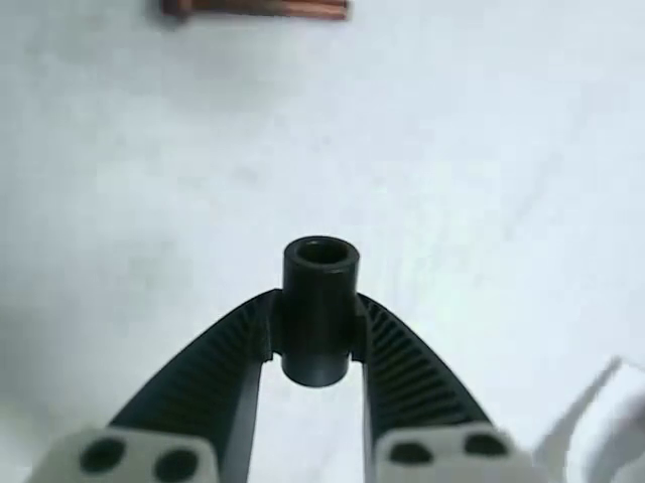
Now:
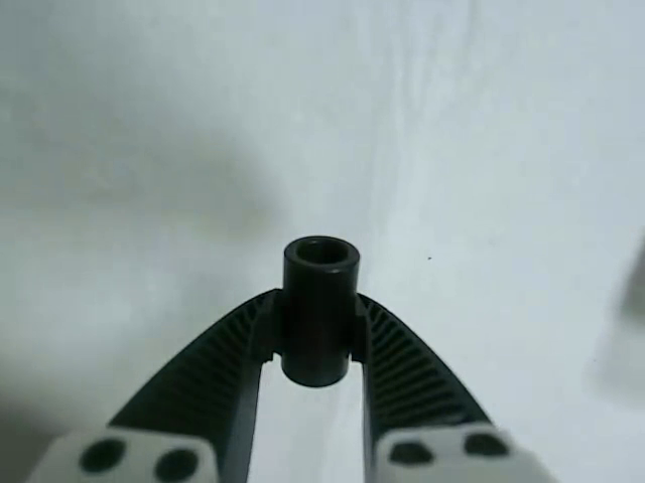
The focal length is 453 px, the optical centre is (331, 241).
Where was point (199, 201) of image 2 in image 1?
hidden
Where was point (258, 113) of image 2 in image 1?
hidden
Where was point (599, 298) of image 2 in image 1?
hidden
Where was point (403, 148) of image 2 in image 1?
hidden
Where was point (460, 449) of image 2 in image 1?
on the gripper
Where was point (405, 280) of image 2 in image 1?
hidden
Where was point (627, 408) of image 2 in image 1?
out of view
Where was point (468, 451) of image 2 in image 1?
on the gripper
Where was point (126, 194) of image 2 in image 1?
hidden
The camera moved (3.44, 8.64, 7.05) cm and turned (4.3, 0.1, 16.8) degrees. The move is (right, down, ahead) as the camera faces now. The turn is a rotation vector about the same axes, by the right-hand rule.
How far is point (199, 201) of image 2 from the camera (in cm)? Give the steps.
In image 1: hidden, so can't triangulate
Depth ≈ 15.2 cm
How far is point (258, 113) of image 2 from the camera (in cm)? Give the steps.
In image 1: hidden, so can't triangulate
Depth ≈ 14.8 cm
